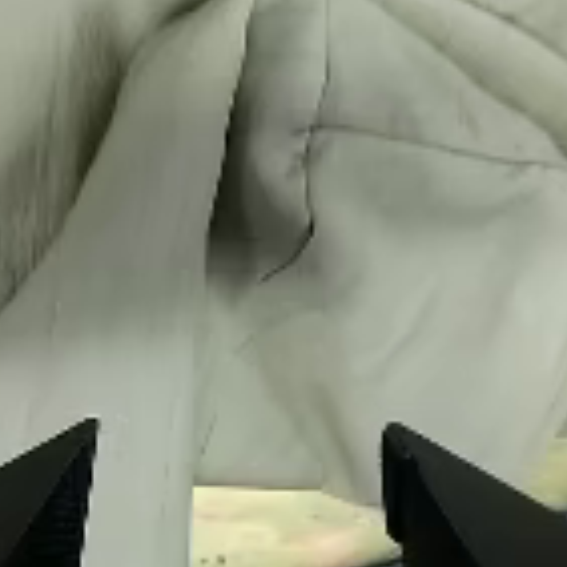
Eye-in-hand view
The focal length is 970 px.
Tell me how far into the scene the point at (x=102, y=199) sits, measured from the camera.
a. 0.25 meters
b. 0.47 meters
a
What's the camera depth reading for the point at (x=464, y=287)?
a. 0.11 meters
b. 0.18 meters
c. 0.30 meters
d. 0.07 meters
c
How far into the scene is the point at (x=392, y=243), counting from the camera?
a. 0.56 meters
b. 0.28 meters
b
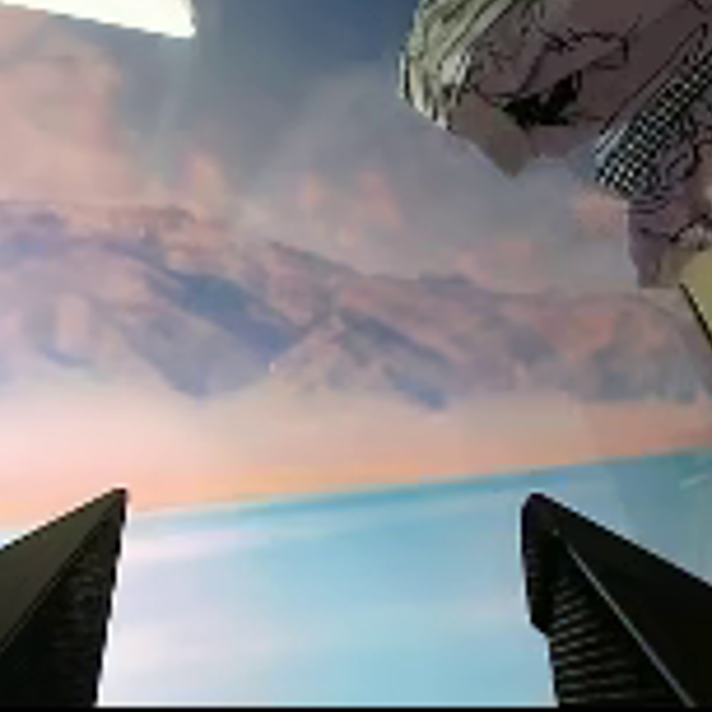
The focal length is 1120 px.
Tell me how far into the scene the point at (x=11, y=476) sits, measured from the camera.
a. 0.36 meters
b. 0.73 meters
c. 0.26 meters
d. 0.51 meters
d
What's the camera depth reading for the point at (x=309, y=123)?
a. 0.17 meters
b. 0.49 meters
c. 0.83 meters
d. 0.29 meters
c
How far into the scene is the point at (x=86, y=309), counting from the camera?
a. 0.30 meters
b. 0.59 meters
b
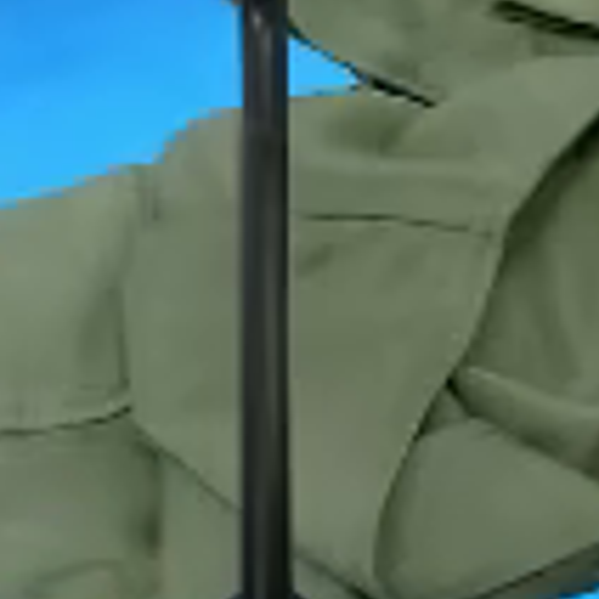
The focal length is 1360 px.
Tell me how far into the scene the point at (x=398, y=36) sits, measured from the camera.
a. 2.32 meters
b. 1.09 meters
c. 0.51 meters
c
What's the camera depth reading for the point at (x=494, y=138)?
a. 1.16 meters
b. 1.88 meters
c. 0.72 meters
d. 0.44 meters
d
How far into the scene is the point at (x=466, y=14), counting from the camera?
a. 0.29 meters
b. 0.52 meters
b
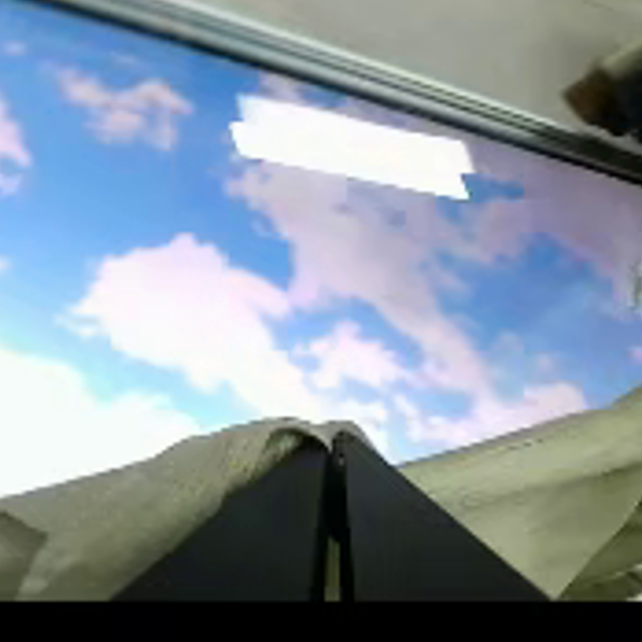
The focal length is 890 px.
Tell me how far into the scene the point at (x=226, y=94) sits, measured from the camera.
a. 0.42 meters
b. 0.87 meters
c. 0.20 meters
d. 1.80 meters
b
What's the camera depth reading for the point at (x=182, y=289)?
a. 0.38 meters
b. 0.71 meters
b
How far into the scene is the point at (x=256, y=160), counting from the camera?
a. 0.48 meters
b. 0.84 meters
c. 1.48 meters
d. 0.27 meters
b
